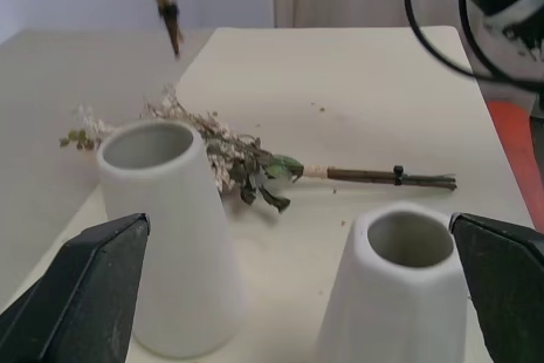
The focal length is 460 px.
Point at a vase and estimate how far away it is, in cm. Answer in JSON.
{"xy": [155, 170], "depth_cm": 22.3}
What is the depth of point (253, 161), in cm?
38.4
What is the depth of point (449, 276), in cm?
15.3
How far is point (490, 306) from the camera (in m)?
0.088
